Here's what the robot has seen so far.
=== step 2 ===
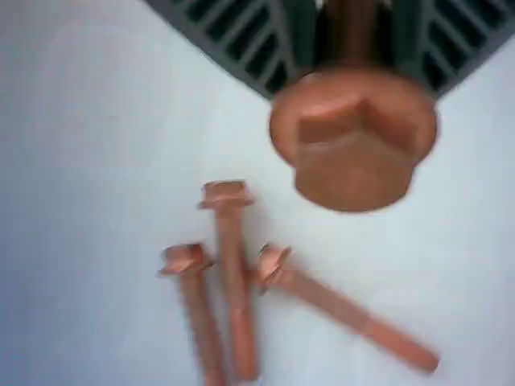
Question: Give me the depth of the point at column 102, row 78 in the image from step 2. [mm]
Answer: 269 mm

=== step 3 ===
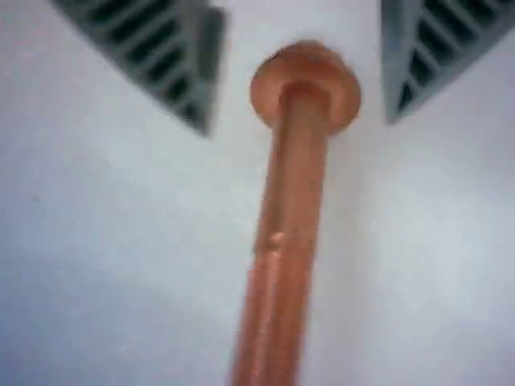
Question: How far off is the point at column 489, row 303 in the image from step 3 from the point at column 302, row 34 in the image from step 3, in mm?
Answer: 152 mm

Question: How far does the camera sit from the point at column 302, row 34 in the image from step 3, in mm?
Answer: 124 mm

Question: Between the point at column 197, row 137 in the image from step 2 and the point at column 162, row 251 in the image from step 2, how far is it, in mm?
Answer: 90 mm

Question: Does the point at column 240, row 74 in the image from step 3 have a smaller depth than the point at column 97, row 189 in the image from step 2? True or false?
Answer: True

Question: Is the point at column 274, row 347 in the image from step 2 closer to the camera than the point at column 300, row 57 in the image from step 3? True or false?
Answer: False

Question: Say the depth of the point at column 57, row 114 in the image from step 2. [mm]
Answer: 267 mm

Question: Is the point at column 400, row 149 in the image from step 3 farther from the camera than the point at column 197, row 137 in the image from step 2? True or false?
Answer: False

